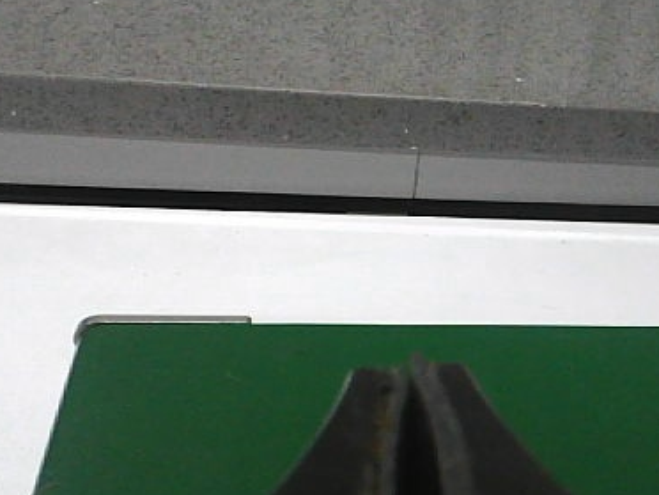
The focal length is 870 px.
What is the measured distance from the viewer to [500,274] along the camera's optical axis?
563 millimetres

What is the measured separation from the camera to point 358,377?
11.4 cm

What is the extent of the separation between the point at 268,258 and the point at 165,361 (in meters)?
0.176

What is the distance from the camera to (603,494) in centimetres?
35.1

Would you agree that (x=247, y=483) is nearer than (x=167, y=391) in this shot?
Yes

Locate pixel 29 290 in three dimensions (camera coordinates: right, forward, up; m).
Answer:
(-0.177, 0.535, -0.025)

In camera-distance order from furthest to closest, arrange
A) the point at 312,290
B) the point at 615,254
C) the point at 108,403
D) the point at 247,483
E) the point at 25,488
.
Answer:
the point at 615,254, the point at 312,290, the point at 25,488, the point at 108,403, the point at 247,483

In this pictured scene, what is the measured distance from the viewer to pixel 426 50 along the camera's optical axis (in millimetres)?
600

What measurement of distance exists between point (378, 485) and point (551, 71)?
542mm

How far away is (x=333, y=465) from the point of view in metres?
0.089

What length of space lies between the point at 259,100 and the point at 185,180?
88mm

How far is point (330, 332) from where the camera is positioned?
417 mm

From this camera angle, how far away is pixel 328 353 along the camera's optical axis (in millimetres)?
406

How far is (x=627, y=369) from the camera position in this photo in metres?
0.404

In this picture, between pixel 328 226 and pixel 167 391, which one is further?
pixel 328 226

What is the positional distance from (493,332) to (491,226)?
0.640 ft

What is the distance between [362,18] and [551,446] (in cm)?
37.6

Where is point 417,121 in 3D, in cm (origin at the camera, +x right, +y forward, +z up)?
(5.7, 55.9, 8.2)

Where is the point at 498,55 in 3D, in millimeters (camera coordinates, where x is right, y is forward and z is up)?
(119, 601, 135)

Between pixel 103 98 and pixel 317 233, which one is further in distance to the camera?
pixel 317 233

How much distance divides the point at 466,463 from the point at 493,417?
13 mm

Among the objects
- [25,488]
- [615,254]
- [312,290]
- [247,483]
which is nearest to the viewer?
[247,483]

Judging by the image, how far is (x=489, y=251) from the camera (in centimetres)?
58.2
